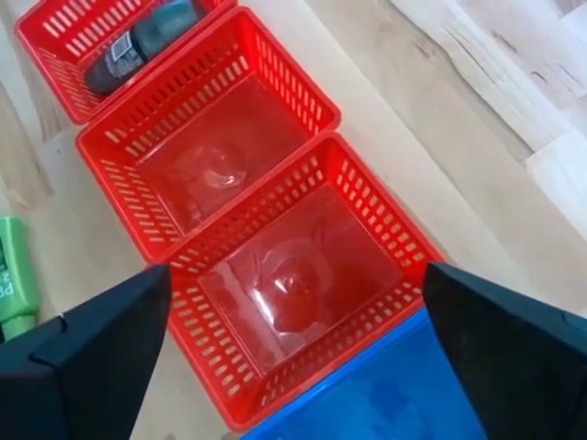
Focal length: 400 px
whats the distance to the grey container at (144,44) from the gripper fingers
[centimetres] Roughly is fine. Tell me briefly.
That's about 28 cm.
